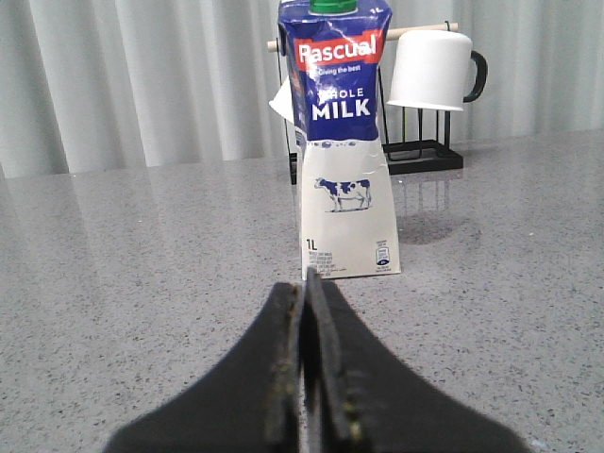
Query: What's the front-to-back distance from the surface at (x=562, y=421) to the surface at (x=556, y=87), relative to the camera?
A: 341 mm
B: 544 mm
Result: B
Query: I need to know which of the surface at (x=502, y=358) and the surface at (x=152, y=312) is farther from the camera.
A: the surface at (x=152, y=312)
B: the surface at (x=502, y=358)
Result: A
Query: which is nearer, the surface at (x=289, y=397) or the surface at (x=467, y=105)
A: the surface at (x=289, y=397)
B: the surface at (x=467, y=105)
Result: A
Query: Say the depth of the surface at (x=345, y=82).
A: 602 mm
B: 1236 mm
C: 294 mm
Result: C
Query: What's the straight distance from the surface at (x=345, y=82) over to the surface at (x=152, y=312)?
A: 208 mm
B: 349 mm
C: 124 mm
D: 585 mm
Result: A
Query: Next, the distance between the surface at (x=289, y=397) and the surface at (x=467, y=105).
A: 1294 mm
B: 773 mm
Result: B
